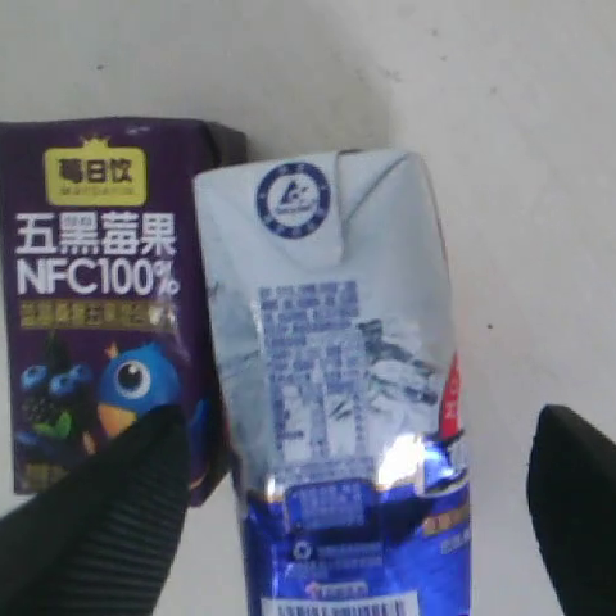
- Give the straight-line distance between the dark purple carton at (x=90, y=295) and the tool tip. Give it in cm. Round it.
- 7 cm
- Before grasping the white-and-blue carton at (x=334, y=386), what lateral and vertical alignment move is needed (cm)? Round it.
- left: 0 cm; up: 1 cm
